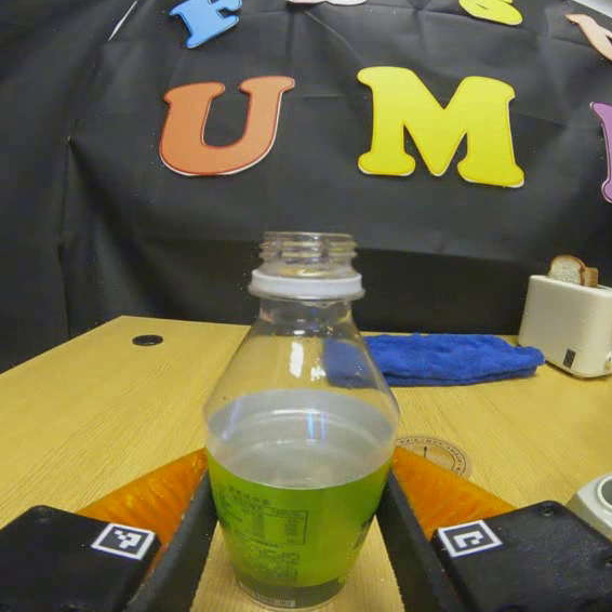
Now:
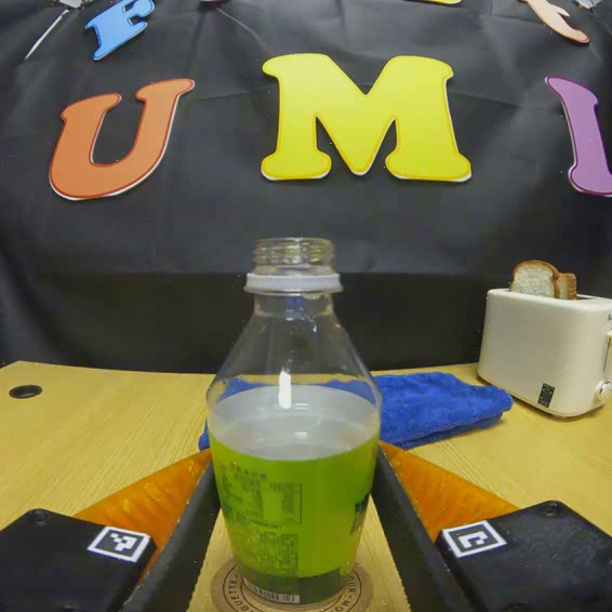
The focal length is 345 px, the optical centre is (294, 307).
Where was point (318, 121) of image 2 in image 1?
[405, 128]
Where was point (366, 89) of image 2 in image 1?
[443, 104]
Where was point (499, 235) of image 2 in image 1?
[542, 233]
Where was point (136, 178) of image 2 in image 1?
[249, 162]
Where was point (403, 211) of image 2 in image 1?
[470, 208]
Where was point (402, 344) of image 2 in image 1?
[461, 313]
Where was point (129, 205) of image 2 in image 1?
[240, 184]
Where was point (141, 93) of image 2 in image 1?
[244, 85]
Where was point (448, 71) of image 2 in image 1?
[511, 93]
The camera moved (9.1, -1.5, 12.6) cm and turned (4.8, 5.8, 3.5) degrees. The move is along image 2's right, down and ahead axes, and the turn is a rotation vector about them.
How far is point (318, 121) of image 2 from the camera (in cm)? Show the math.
Same point in image 1: (405, 128)
Lens distortion: too large to triangulate
Depth: about 46.0 cm
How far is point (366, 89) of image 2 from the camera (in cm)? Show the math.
Same point in image 1: (443, 104)
Lens distortion: too large to triangulate
Depth: about 45.3 cm
